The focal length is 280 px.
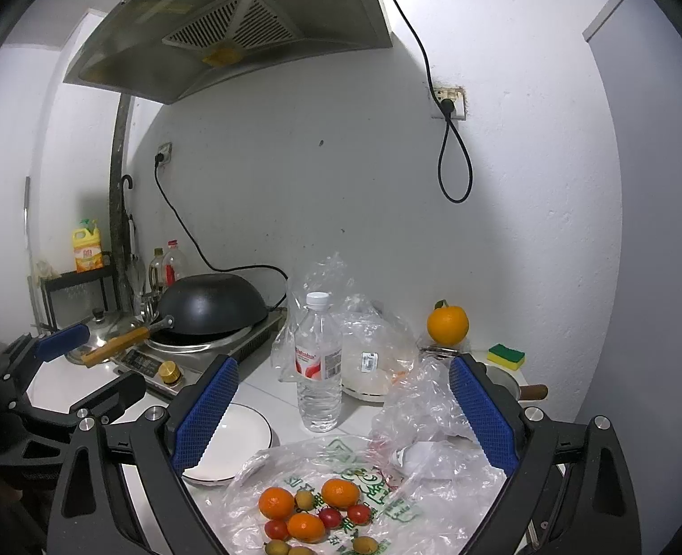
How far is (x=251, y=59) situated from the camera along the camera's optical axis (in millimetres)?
636

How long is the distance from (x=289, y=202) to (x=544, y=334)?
788 millimetres

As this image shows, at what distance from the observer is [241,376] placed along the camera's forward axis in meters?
0.553

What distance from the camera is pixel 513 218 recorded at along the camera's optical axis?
1.850ft

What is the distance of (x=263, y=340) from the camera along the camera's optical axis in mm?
683

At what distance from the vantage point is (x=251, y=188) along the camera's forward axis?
2.485ft

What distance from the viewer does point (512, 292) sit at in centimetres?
59.5

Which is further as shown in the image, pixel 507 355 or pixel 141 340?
pixel 507 355

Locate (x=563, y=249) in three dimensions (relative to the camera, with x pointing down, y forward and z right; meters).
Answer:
(-0.072, 0.530, 0.566)

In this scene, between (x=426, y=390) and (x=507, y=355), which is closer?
(x=426, y=390)

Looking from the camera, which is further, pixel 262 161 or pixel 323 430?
pixel 262 161

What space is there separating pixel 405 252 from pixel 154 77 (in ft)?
3.272

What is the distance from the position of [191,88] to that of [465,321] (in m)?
1.168

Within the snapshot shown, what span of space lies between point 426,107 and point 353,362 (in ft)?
2.028

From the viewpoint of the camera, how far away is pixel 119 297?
93.4cm

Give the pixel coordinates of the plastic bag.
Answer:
(392, 513)

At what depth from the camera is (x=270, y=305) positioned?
0.805 metres

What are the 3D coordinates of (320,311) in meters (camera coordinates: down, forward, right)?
(0.047, 0.380, -0.029)
